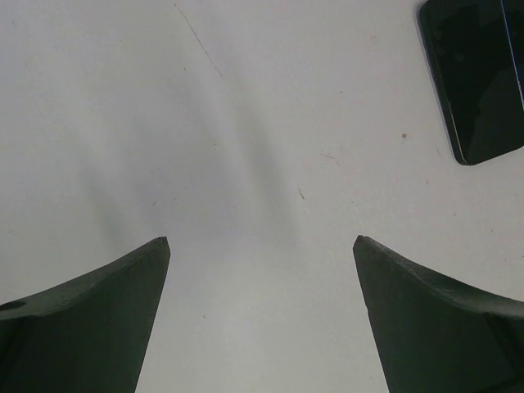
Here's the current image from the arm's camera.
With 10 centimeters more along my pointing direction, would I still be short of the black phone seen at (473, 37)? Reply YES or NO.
YES
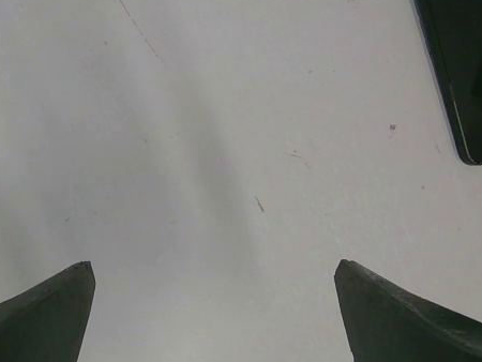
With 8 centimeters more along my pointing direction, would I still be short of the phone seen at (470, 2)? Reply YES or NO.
YES
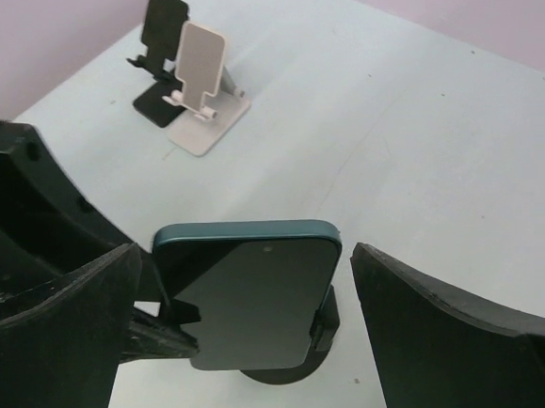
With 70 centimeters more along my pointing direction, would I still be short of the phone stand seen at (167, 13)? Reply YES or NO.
NO
